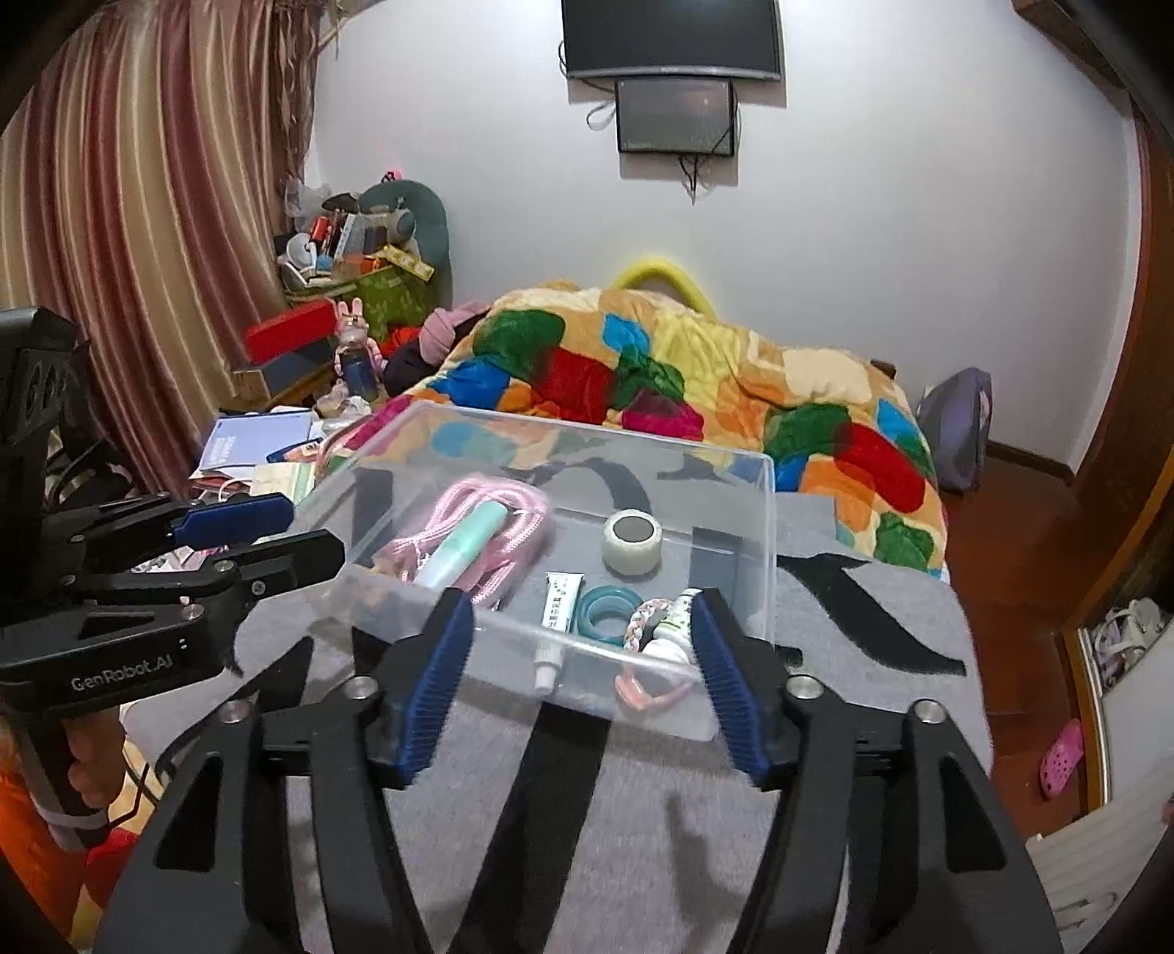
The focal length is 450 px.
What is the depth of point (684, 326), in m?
0.811
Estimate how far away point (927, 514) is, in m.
0.482
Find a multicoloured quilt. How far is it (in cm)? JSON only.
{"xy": [698, 375], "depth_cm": 79.5}
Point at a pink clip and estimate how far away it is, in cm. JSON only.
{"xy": [650, 690], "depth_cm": 17.5}
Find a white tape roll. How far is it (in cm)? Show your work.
Pixel: (633, 541)
Endpoints: (631, 577), (633, 510)
Apparent span = sqrt((633 - 631)^2 + (577 - 510)^2) = 67 px
Real span ≈ 4.3 cm
Depth = focal length * real span / apparent span = 450 * 4.3 / 67 = 28.9 cm
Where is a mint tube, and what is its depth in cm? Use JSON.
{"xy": [470, 544], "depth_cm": 24.8}
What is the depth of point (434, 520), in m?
0.287
